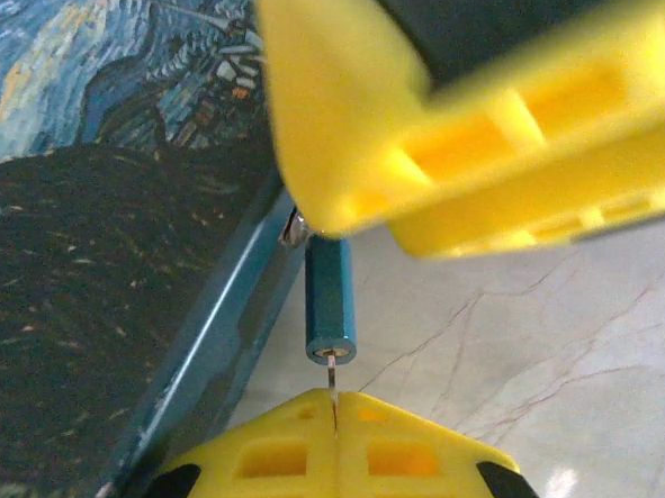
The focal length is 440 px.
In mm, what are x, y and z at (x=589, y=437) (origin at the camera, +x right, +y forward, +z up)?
(76, 129, -56)

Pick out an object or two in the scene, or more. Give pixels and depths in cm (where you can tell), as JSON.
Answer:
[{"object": "padlock", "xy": [330, 299], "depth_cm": 9.3}, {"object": "key", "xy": [332, 378]}, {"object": "tin", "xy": [92, 270]}, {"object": "silvery fitting", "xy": [296, 226]}, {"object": "table", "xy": [564, 327], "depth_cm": 14.4}]

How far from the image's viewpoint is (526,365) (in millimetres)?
137

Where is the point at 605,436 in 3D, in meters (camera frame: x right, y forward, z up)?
(0.081, 0.129, -0.056)

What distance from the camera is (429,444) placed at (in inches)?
2.75

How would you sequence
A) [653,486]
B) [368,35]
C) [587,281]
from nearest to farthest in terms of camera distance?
[368,35]
[653,486]
[587,281]

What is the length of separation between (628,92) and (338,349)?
69 mm

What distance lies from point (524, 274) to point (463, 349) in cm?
3.7

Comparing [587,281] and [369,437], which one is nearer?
[369,437]

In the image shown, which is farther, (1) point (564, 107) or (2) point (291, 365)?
(2) point (291, 365)

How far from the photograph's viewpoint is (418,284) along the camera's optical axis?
0.146m

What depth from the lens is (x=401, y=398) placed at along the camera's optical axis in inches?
5.09

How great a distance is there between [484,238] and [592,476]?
0.093 m

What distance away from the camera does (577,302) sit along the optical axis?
14.9 cm

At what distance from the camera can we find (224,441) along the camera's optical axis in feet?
0.231

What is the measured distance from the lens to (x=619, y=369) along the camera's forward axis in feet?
0.457

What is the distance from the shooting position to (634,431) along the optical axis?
13.1cm

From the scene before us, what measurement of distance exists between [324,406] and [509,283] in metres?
0.093
